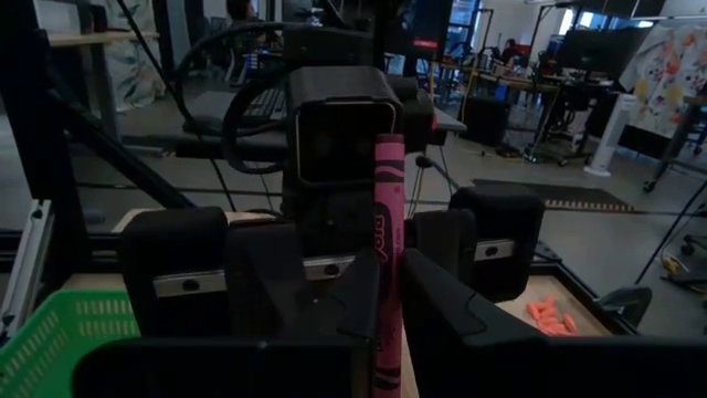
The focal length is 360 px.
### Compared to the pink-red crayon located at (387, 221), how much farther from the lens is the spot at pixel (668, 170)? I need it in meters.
4.20

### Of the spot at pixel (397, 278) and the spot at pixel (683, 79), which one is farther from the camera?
spot at pixel (683, 79)

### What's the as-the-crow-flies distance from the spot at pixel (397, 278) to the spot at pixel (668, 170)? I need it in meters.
5.65

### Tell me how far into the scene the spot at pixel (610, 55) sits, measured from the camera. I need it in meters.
3.75

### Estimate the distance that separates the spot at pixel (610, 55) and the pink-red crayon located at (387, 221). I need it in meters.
4.77

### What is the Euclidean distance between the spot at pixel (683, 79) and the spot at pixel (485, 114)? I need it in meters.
2.29

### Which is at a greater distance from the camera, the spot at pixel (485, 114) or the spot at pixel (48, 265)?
spot at pixel (485, 114)

